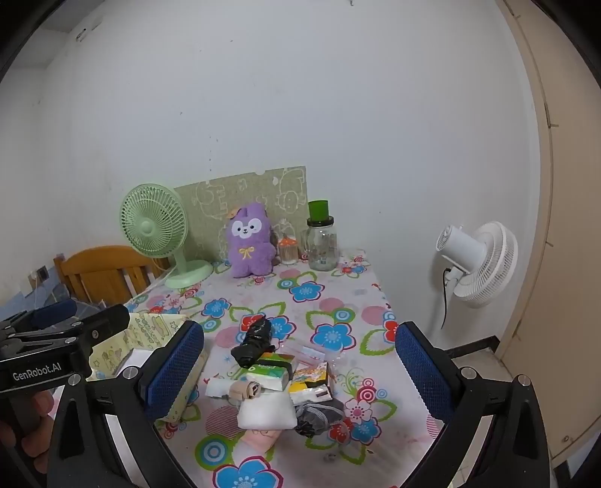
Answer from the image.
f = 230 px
depth difference (the spot at pixel column 243, row 178 farther than the spot at pixel column 196, row 311) = 17.0 centimeters
depth difference (the spot at pixel column 167, row 115 farther than the spot at pixel column 286, row 350) = 24.4 centimeters
depth difference (the spot at pixel column 126, row 273 farther than the spot at pixel column 337, row 89) = 27.9 centimeters
viewer distance to the spot at pixel column 245, row 173 = 68.5 centimeters
real distance the spot at pixel column 167, row 115 to the spot at pixel column 337, row 89 = 57.6 centimeters
